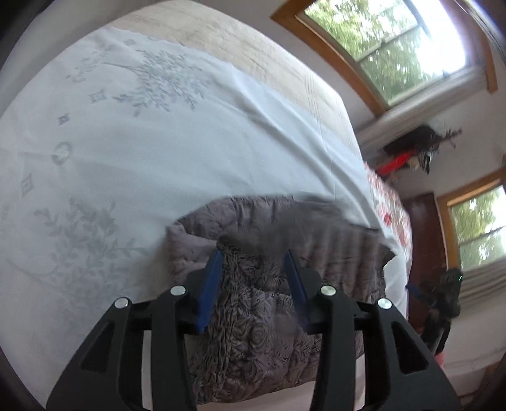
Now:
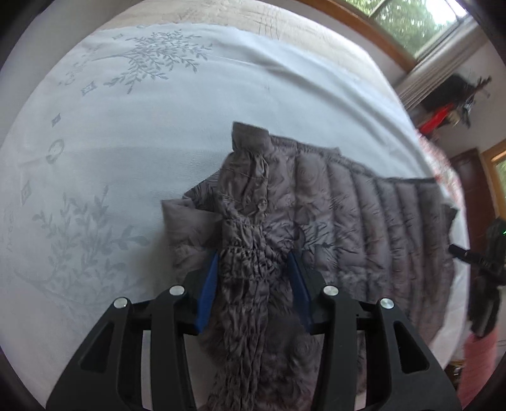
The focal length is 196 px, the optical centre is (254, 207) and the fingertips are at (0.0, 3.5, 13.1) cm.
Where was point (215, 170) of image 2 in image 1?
[201, 205]
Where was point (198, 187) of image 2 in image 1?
[188, 216]
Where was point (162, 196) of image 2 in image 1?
[161, 219]
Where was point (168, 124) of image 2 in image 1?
[167, 157]
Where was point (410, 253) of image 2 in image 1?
[342, 283]
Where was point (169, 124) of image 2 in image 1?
[168, 158]
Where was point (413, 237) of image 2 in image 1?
[349, 271]
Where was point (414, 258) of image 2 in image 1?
[345, 287]
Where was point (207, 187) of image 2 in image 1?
[195, 218]
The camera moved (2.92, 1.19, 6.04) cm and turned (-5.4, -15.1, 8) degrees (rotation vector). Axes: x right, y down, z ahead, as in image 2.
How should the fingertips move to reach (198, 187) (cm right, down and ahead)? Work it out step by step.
In image 1: (188, 216)
Lens distortion: small
Corrected for the turn = (188, 216) rotated by (5.4, 15.1, -8) degrees = (242, 203)
Parallax in x = 242 - 198 = 44 px
Pixels from centre = 242 - 254 = -12 px
Depth = (focal length * move right - pixels from centre * move ahead) / parallax = (196 * 2.92 - (-12) * 6.04) / 44 = (572.32 - (-72.48)) / 44 = 644.8 / 44 = 14.7 cm
Right of the camera ≈ -4.3 cm
Down from the camera ≈ -1.6 cm
From the fingertips = (right, down, depth) - fingertips = (-4.3, -1.6, 14.7) - (0.0, 3.5, 13.1) = (-4.3, -5.1, 1.6) cm
Between the fingers? no
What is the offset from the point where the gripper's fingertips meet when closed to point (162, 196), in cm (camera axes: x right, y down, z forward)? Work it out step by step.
In image 1: (161, 219)
Lens distortion: small
Corrected for the turn = (161, 219) rotated by (5.4, 15.1, -8) degrees = (220, 209)
Parallax in x = 220 - 162 = 58 px
Pixels from centre = 220 - 254 = -34 px
Depth = (focal length * move right - pixels from centre * move ahead) / parallax = (196 * 2.92 - (-34) * 6.04) / 58 = (572.32 - (-205.36)) / 58 = 777.68 / 58 = 13.4 cm
Right of the camera ≈ -6.8 cm
Down from the camera ≈ -0.8 cm
From the fingertips = (right, down, depth) - fingertips = (-6.8, -0.8, 13.4) - (0.0, 3.5, 13.1) = (-6.8, -4.3, 0.3) cm
Between the fingers? no
